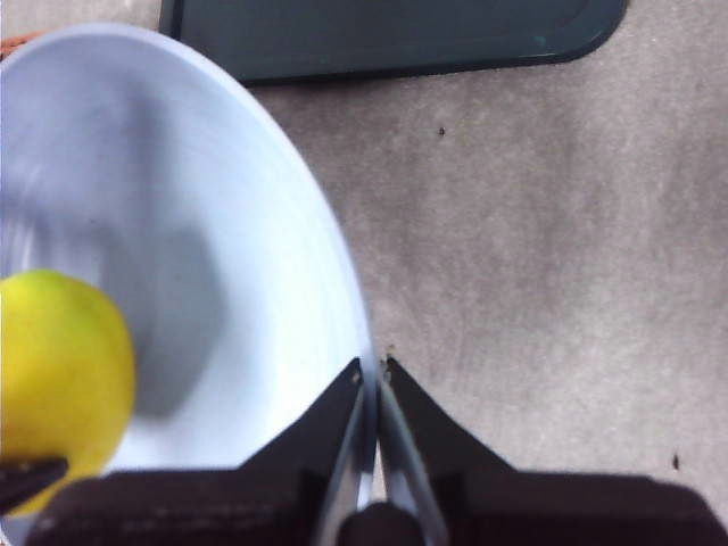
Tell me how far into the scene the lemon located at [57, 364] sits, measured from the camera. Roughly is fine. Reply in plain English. The lemon located at [57, 364] lies at roughly 168 millimeters from the camera.
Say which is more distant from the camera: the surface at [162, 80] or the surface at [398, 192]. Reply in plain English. Of the surface at [162, 80] and the surface at [398, 192], the one farther from the camera is the surface at [398, 192].
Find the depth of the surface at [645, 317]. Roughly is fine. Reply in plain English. The surface at [645, 317] appears at a camera distance of 200 millimeters.
